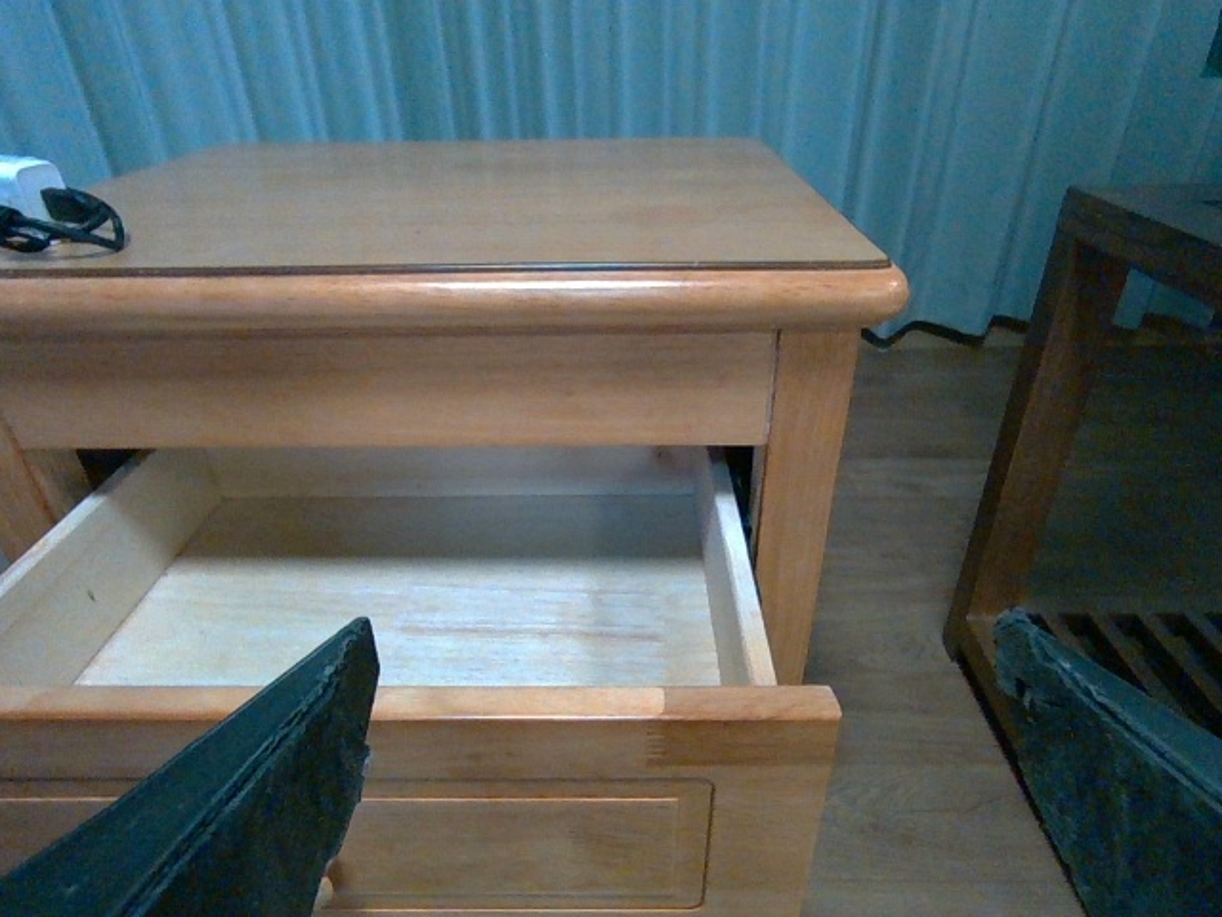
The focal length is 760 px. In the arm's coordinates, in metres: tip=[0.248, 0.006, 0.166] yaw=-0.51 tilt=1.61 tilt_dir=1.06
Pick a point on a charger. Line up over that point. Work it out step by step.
Charger: pixel (56, 218)
Spot straight below the gripper: below the image
Error right in the image ≈ -0.264 m
Error up in the image ≈ 0.279 m
Image right, in the arm's axes = (cos(yaw), sin(yaw)) = (cos(-0.51), sin(-0.51)) = (0.873, -0.488)
Image up, in the arm's axes = (-sin(yaw), cos(yaw)) = (0.488, 0.873)
Move = error right · image right + error up · image up = -0.264 · (0.873, -0.488) + 0.279 · (0.488, 0.873) = (-0.094, 0.372) m
Target = tip + move = (0.248, 0.006) + (-0.094, 0.372) = (0.154, 0.378) m
Distance to move = √((-0.094)² + 0.372²) = 0.384 m
Already lined up (within 0.02 m)? 0.384 ≥ 0.02, so no
